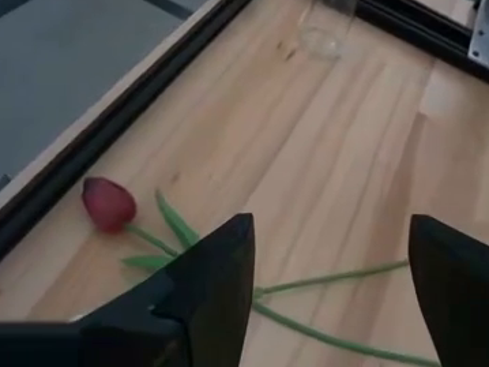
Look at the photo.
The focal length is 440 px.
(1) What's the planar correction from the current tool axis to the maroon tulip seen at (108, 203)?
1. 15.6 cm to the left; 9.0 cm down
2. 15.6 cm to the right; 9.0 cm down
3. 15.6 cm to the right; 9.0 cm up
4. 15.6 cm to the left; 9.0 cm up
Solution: 1.
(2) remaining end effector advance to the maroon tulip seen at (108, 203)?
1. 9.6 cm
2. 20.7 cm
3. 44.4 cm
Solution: 2.
